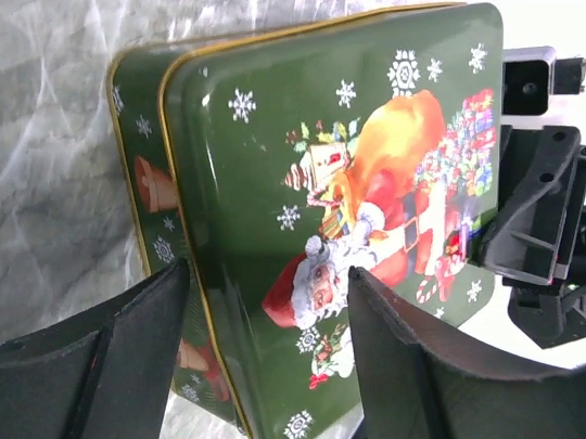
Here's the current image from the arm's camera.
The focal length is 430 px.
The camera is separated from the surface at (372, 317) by 110mm.
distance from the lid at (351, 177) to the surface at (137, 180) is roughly 76mm
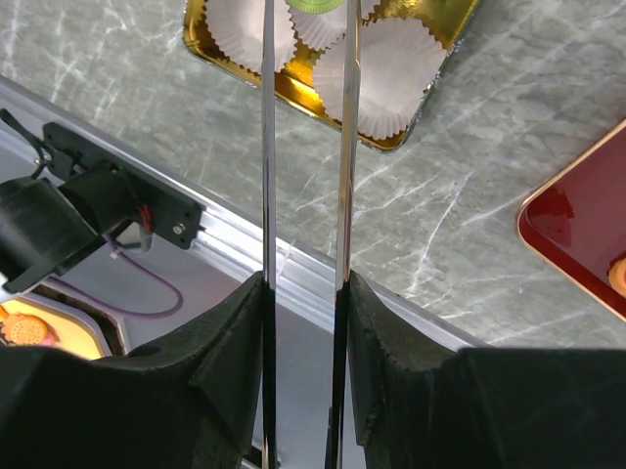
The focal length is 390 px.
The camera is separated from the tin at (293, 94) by 274mm.
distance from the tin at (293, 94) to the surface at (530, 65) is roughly 159mm
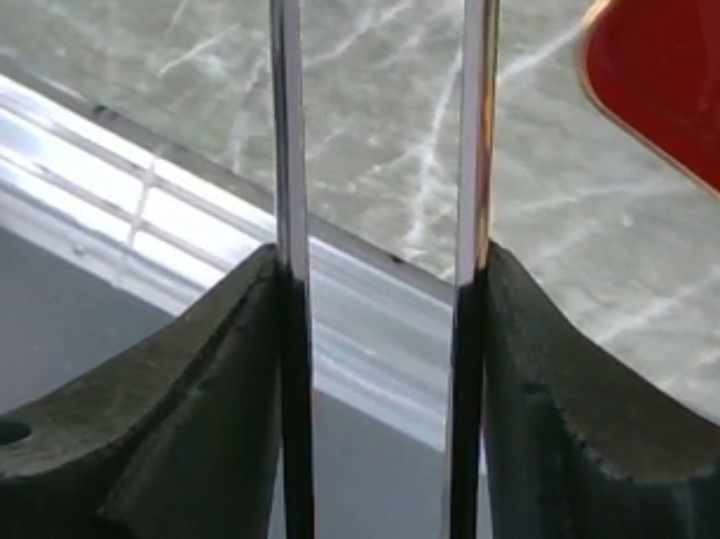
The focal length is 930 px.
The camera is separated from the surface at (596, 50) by 340mm.
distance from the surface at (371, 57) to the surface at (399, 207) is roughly 74mm
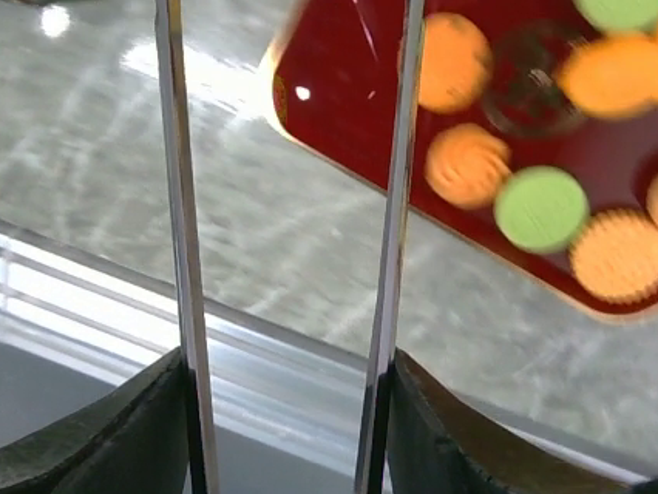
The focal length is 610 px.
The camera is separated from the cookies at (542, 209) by 317mm.
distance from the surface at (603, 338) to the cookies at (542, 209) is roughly 95mm
